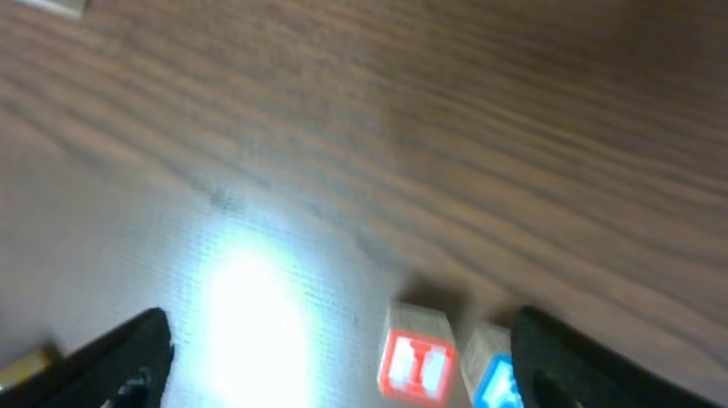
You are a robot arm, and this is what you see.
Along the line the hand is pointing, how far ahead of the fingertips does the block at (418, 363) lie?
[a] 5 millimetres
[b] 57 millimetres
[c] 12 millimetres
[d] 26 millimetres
[b]
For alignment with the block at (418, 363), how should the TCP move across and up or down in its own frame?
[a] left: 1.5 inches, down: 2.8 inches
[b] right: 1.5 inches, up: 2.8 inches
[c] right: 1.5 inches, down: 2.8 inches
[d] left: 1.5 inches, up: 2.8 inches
[c]
